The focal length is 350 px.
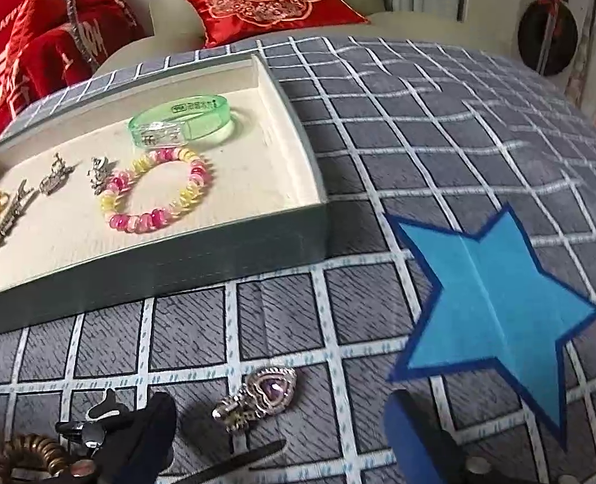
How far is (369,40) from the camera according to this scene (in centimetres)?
39.6

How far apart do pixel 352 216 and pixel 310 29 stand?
73.7 centimetres

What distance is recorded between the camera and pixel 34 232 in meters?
0.184

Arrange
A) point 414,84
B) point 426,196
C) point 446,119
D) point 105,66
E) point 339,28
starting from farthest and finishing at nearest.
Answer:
1. point 339,28
2. point 105,66
3. point 414,84
4. point 446,119
5. point 426,196

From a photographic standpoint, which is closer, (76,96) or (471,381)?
(471,381)

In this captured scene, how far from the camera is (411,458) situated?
0.250 feet

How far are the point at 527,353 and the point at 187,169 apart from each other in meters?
0.209

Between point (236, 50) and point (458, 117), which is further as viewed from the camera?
point (236, 50)

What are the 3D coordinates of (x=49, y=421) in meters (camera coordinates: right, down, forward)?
(-0.110, 0.073, 0.109)

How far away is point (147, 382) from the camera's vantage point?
12.2cm

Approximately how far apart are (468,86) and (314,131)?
19.9cm

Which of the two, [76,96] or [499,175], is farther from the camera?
[76,96]

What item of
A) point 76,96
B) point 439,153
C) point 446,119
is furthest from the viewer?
point 76,96

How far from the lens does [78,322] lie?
0.466ft

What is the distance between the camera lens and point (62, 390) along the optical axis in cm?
11.9

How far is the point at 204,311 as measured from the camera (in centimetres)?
14.4

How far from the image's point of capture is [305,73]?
0.311 m

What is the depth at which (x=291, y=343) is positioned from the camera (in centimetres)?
13.3

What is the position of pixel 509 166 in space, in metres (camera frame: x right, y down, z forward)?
(0.151, -0.061, 0.214)

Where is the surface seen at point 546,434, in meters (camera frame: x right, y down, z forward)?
(0.106, 0.072, 0.100)

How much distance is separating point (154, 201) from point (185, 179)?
24 millimetres

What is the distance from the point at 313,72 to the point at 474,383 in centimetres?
29.9

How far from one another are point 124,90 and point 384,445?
0.316 m
